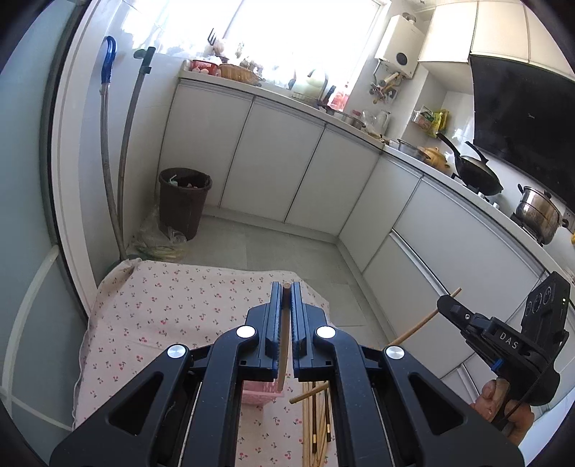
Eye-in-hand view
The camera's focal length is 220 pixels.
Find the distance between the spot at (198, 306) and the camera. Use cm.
roughly 45.8 cm

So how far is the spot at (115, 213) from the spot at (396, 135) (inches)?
roughly 70.0 in

